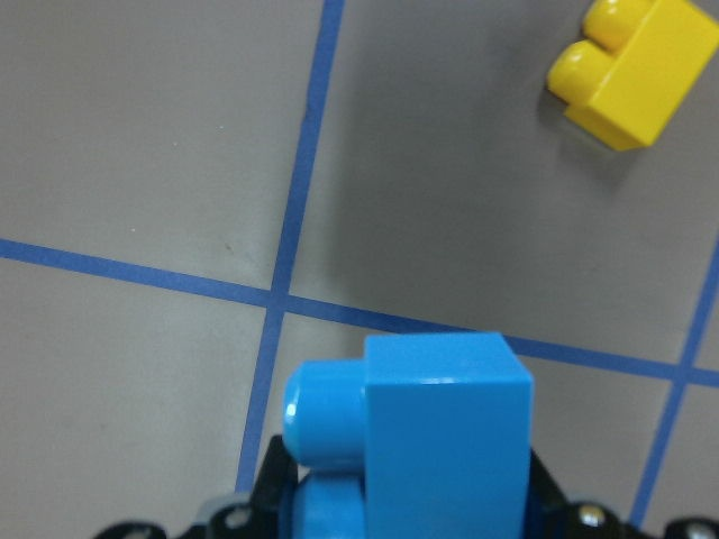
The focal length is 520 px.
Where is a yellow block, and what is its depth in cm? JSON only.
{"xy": [622, 79], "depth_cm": 24.6}
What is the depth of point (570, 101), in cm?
26.2
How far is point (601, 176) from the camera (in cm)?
28.4
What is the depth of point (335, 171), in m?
0.277
